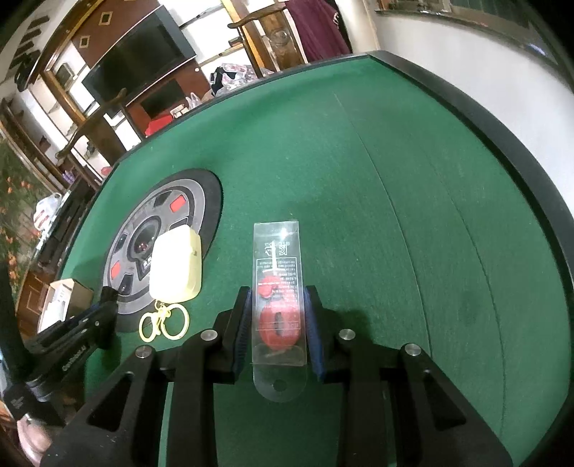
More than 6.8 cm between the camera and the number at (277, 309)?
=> yes
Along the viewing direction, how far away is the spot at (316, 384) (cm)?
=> ~10.7 cm
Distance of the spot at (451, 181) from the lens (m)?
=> ~0.139 m
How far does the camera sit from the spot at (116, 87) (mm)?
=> ~1399 mm
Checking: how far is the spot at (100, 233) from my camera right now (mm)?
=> ~350 mm
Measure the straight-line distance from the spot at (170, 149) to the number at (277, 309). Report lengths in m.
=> ~0.434 m
